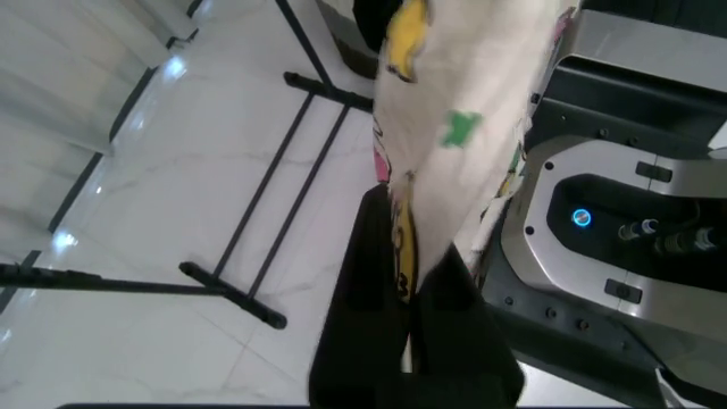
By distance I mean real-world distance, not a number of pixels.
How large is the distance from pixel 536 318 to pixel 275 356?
0.901 metres

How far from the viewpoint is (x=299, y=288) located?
3.572 feet

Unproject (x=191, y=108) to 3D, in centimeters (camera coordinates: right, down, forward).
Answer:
(-63.6, -36.9, 138.0)

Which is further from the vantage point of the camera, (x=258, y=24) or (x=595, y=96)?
(x=258, y=24)

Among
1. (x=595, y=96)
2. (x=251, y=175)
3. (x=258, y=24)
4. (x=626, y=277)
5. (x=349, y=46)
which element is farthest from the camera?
(x=258, y=24)

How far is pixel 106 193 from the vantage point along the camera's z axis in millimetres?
1364

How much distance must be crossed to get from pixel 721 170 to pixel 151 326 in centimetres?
136.0

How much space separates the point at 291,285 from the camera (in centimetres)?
109.6

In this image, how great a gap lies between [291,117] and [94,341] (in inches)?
38.70

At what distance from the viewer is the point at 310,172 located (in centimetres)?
118.7

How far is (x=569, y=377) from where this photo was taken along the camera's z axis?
0.275 meters

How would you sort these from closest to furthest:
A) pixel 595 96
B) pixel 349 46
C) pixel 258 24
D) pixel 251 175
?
pixel 595 96, pixel 349 46, pixel 251 175, pixel 258 24

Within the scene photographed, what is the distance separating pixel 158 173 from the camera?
1.332 meters

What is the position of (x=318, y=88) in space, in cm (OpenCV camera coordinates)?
(-14.2, -39.7, 123.7)

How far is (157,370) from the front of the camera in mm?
1123

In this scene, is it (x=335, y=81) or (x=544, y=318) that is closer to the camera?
(x=544, y=318)

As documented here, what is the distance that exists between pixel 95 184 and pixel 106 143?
6.31 inches

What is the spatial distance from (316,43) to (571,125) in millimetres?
1166

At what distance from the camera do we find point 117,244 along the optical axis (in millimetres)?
1290

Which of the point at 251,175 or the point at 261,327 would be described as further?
the point at 251,175

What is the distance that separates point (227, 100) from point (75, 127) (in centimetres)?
52.8

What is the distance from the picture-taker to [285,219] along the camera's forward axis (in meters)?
1.159

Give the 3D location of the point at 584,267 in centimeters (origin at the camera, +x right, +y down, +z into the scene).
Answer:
(18.2, 5.0, 30.0)
